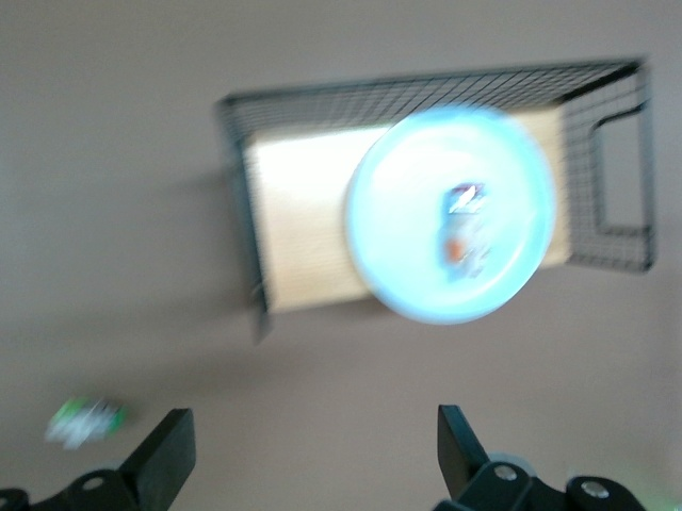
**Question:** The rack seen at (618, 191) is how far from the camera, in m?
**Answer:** 0.573m

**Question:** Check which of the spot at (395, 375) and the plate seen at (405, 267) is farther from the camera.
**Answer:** The spot at (395, 375)

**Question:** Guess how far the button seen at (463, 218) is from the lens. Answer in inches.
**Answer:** 14.5in

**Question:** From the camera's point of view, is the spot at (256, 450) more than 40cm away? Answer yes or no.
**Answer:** Yes

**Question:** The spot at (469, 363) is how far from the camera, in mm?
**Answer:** 575mm

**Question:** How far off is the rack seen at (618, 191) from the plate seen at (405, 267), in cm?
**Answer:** 39.8cm

